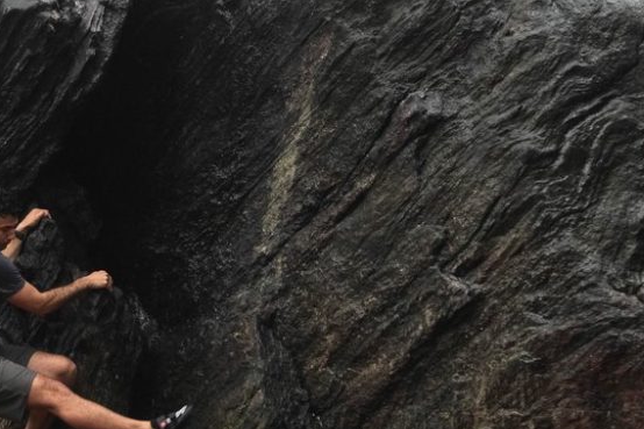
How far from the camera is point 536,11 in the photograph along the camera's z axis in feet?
38.8

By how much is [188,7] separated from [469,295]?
229 inches

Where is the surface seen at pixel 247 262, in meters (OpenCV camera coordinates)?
(-0.96, 0.61, 12.38)

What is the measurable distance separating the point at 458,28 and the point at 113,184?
524cm

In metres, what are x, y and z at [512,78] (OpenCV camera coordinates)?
(2.29, -1.64, 11.69)

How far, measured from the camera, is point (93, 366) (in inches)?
465

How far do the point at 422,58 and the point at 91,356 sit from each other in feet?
18.0

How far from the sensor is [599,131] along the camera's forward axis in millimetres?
11241

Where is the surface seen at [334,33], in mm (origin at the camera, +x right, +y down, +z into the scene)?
(157, -2331, 12444)

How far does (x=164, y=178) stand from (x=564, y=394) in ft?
19.9

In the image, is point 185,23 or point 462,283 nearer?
point 462,283

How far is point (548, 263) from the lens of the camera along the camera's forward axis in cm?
1095

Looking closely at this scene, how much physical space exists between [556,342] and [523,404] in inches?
30.7

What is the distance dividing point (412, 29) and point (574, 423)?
510 cm

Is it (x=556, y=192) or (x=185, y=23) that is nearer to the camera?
(x=556, y=192)

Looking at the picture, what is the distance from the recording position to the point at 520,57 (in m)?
11.7

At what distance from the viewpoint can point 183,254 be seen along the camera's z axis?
512 inches

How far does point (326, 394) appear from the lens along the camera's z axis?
1167 cm

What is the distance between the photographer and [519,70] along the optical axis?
38.3 feet

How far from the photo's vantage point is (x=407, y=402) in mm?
11350
